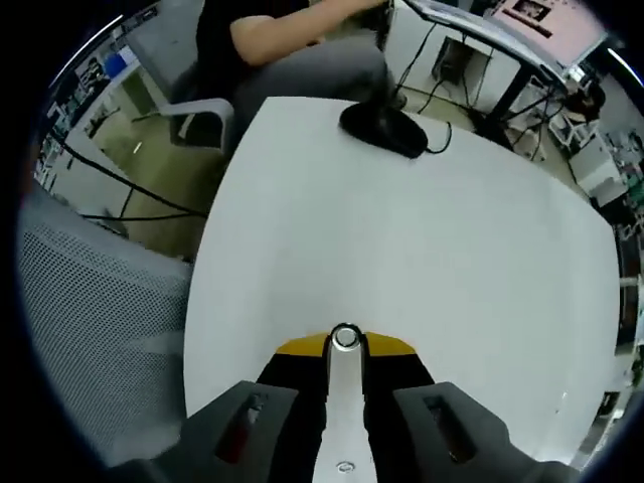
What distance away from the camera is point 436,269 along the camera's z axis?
0.654ft

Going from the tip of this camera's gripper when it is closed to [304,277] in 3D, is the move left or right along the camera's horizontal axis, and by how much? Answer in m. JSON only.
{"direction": "left", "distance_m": 0.042}

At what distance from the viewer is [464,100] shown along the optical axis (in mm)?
1371

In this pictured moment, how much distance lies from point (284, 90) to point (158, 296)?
510 millimetres

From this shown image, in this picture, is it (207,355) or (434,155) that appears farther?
(434,155)

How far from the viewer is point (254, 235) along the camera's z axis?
0.202 meters

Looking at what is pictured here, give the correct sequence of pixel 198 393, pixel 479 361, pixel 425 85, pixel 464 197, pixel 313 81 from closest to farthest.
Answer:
pixel 198 393
pixel 479 361
pixel 464 197
pixel 313 81
pixel 425 85

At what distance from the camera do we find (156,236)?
0.918 metres

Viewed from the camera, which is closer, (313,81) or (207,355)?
(207,355)

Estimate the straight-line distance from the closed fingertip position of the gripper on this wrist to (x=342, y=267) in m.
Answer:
0.076

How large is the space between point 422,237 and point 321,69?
1.532 feet

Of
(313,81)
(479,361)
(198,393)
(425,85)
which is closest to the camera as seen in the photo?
(198,393)

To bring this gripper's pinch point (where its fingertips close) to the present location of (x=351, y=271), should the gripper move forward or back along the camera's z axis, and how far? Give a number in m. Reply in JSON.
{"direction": "forward", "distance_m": 0.068}

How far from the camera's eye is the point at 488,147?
0.858 feet

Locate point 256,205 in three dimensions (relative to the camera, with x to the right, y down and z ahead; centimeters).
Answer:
(-8.6, -3.7, 21.2)

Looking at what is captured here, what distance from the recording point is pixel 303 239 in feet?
0.667

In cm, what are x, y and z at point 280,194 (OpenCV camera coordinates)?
(-6.1, -4.8, 21.7)

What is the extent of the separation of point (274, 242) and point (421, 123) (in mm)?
260

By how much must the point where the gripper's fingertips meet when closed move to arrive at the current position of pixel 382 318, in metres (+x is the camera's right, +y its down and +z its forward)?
(0.031, 0.017, 0.056)

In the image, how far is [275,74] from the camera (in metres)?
0.389

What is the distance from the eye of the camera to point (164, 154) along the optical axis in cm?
108.2

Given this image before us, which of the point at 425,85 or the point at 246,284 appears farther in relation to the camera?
the point at 425,85

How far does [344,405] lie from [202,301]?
17.3 cm

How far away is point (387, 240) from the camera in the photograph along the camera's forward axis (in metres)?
0.206

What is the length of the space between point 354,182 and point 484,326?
0.220 metres

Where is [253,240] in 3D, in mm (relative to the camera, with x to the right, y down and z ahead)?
(-84, 1, 201)

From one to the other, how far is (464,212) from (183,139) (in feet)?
3.076
